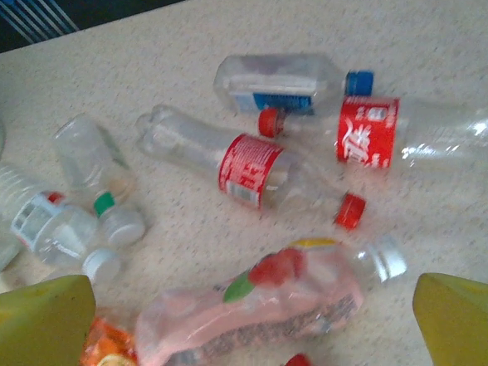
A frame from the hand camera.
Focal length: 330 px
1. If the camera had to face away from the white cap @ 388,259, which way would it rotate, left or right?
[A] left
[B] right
A
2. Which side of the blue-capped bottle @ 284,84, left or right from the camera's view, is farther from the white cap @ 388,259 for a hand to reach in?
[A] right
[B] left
B
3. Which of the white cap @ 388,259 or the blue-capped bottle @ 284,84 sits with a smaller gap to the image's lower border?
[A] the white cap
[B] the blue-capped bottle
A
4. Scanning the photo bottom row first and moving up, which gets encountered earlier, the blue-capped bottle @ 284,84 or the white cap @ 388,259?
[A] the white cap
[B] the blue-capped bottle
A
